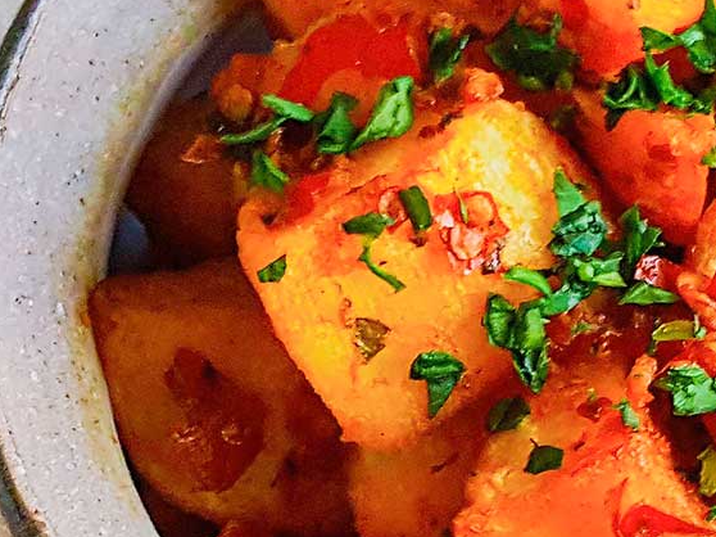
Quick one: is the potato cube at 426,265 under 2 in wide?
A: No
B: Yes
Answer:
B
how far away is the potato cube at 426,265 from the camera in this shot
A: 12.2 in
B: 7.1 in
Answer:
A
